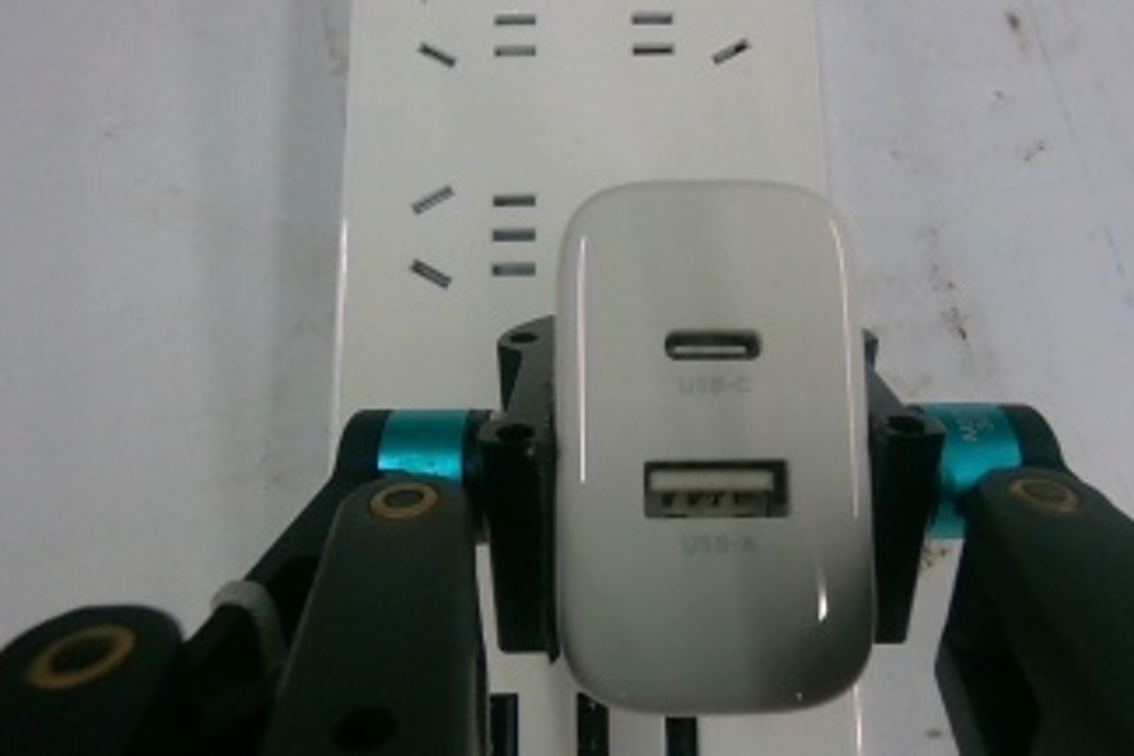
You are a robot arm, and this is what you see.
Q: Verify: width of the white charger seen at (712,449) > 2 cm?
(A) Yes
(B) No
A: A
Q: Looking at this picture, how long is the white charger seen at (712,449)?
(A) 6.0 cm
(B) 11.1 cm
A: A
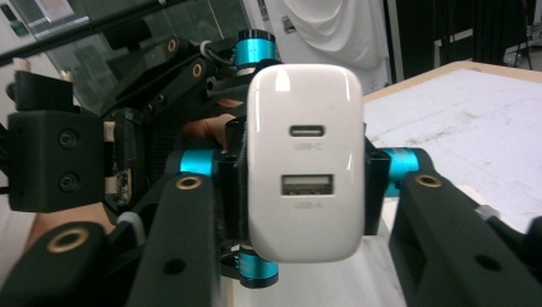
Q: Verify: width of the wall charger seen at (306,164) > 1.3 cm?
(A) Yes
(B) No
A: A
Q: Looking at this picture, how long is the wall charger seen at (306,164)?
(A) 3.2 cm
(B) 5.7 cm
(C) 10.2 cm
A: B
